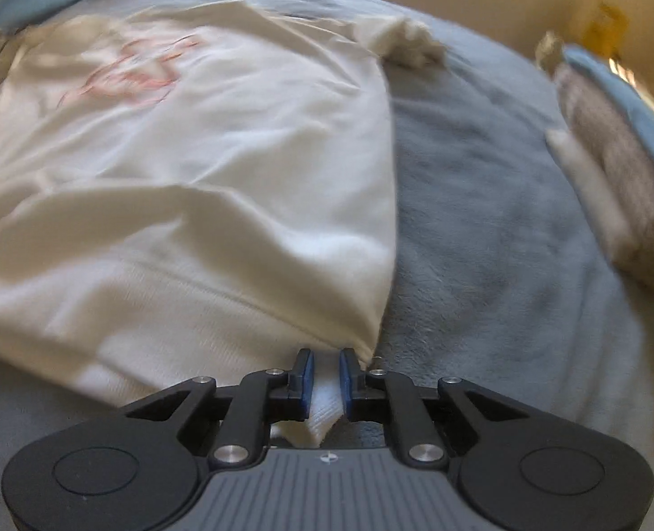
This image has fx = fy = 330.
- closer to viewer the point at (303, 249) vs the point at (435, 4): point at (303, 249)
- the point at (85, 67) distance from the point at (303, 249) (mm): 420
- distance the point at (295, 217) to the point at (501, 68) (mm): 540
